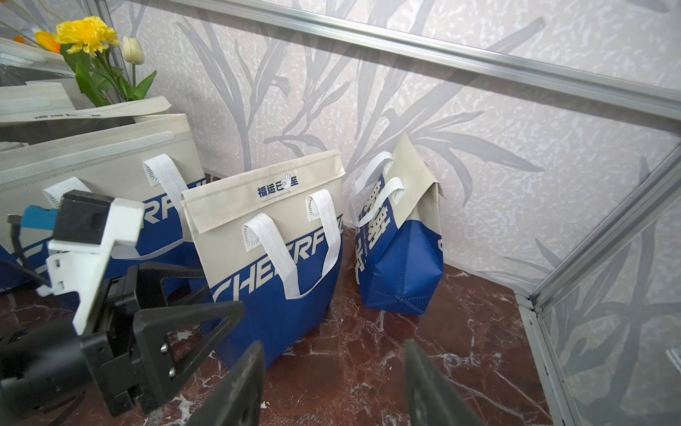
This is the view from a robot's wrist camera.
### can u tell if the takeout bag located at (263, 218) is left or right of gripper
left

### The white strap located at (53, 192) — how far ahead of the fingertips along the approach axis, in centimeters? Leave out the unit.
17.4

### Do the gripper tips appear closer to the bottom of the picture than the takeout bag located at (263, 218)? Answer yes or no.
yes

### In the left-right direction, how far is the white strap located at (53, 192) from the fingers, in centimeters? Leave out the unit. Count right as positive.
-30.2

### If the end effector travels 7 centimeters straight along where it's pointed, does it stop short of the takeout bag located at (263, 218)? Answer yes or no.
yes

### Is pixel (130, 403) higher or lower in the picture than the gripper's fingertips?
lower

